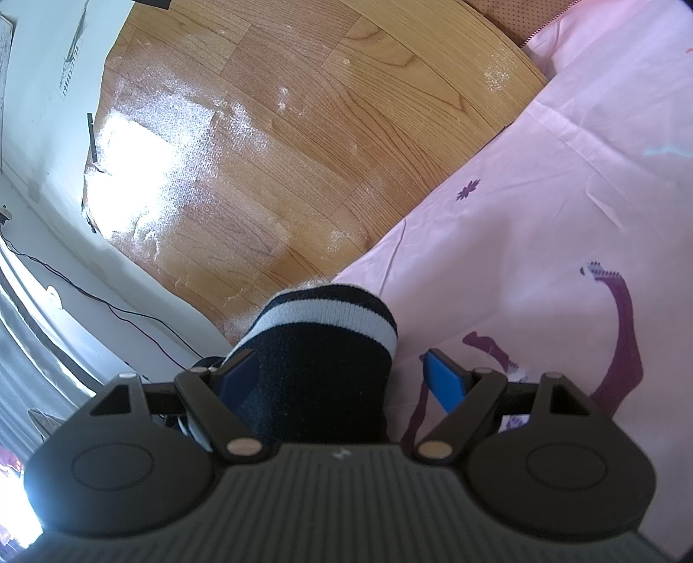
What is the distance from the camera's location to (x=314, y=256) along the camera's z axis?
537mm

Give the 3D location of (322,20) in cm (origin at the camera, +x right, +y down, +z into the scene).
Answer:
(-2.1, -30.6, 28.5)

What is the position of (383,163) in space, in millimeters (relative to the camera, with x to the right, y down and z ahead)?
(55, -153, 390)

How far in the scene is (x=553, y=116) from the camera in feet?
0.65

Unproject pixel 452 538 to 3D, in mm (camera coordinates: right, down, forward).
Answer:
(17, 38, 34)

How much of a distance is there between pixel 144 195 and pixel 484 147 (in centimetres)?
60.7

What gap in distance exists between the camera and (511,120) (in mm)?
282

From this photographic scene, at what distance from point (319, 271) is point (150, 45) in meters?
0.49

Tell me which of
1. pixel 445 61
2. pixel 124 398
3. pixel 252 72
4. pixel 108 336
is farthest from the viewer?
pixel 108 336

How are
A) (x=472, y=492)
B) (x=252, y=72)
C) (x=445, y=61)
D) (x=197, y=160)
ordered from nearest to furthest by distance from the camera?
(x=472, y=492)
(x=445, y=61)
(x=252, y=72)
(x=197, y=160)

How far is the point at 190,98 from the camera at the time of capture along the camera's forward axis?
398 millimetres

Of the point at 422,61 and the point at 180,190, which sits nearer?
the point at 422,61

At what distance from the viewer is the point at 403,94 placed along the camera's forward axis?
1.055 feet

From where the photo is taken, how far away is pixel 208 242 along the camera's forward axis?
0.59m

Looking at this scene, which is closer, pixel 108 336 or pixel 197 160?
pixel 197 160

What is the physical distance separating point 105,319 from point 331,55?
2.654 feet

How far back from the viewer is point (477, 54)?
0.25 metres

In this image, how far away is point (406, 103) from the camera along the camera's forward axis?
1.075 feet

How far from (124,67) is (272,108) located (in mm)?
318

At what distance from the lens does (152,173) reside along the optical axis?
1.682ft

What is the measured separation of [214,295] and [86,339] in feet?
1.44

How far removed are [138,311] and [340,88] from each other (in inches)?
29.81

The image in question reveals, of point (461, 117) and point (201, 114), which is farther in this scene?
point (201, 114)
